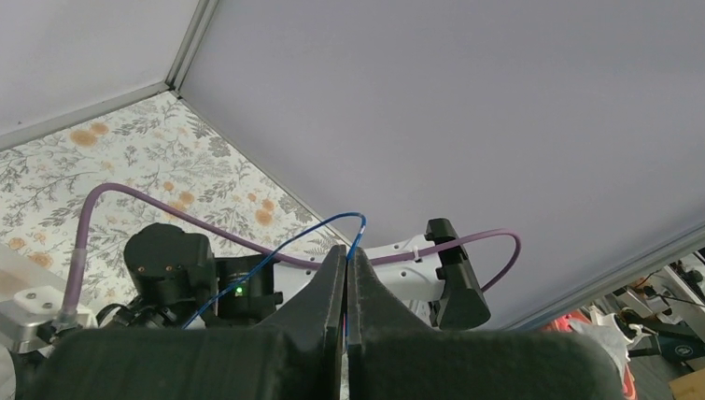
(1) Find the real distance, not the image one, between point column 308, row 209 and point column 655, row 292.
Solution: 93.2 centimeters
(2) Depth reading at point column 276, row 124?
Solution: 95.0 centimeters
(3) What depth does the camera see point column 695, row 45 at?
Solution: 63.7 centimeters
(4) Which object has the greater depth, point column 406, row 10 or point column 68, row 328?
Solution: Point column 406, row 10
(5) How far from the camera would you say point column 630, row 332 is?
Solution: 148.3 centimeters
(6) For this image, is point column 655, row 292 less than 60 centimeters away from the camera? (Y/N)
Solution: N
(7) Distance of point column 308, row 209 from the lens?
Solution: 96.6 centimeters
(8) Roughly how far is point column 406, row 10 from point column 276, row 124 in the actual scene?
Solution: 38.9 centimeters
